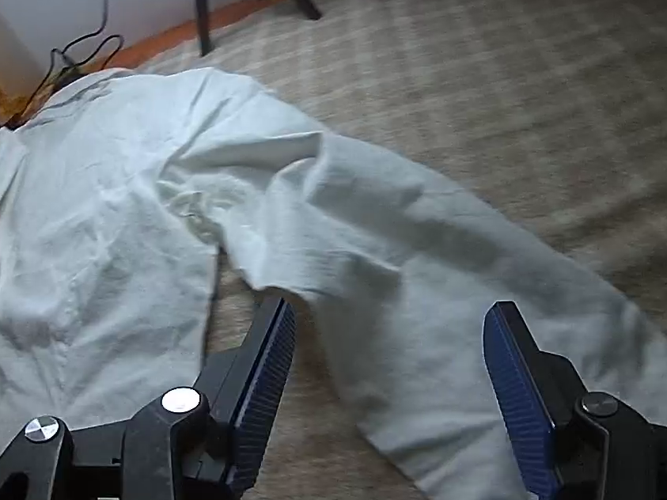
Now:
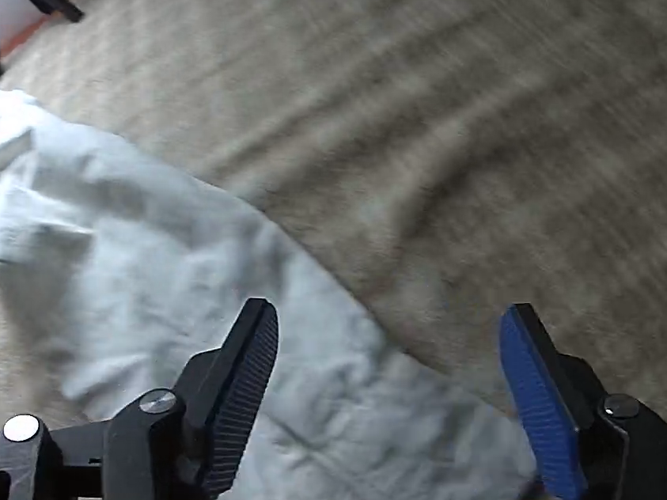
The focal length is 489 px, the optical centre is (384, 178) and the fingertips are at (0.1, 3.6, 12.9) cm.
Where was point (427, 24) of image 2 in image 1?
out of view
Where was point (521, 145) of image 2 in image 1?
out of view
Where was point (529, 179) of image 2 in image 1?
out of view
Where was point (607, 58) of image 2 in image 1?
out of view
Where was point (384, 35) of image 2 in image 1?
out of view
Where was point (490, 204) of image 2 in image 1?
out of view
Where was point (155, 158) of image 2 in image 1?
[497, 211]
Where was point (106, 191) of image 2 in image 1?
[438, 233]
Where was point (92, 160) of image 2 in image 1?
[420, 194]
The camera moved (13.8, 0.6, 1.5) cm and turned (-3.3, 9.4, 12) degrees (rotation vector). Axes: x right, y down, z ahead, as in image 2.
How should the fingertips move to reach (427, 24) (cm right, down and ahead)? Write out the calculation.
In image 1: out of view, so can't triangulate
Depth ≈ 26.9 cm
Right of the camera ≈ 2.5 cm
Down from the camera ≈ -8.9 cm
Offset = (right, down, depth) - fingertips = (2.5, -8.9, 26.9) - (0.1, 3.6, 12.9) = (2.4, -12.5, 14.0) cm
Between the fingers? no
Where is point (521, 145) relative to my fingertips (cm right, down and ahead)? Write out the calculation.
In image 1: out of view, so can't triangulate
Depth ≈ 21.0 cm
Right of the camera = (x - centre x) · depth / focal length = (521 - 384) · 21.0 / 489 = 5.9 cm
Down from the camera = (y - centre y) · depth / focal length = (145 - 178) · 21.0 / 489 = -1.4 cm
Offset = (right, down, depth) - fingertips = (5.9, -1.4, 21.0) - (0.1, 3.6, 12.9) = (5.8, -5.0, 8.1) cm
Between the fingers? no
